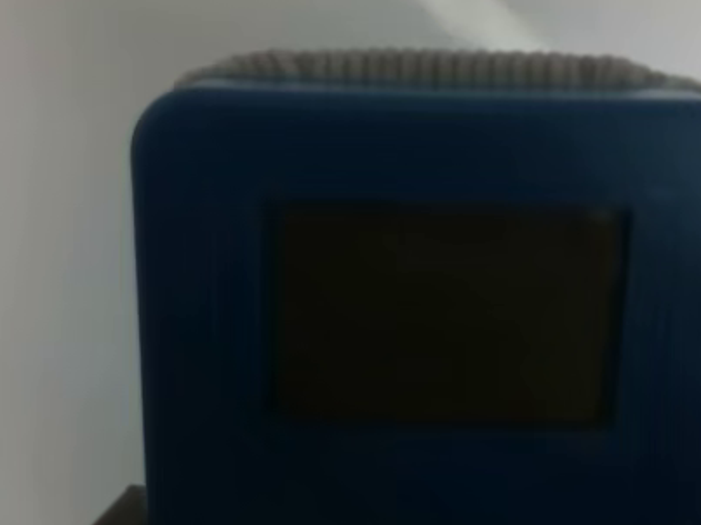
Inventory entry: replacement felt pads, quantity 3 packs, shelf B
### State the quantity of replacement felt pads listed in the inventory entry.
3 packs

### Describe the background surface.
A plain, smooth, pale grey surface

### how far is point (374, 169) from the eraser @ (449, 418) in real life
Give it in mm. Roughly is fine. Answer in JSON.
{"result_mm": 25}

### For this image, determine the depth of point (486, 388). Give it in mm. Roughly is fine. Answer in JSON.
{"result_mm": 101}

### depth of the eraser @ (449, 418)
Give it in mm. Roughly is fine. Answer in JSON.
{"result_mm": 102}

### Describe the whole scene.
A dark blue object with rounded corners fills much of the view, with a dark rectangular area on its face and a ribbed grey layer along its top edge. Behind it is a plain pale grey surface with a soft bright streak near the top.

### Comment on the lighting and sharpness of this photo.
The photo is dim and somewhat blurry, with the near side of the main object in deep shadow.

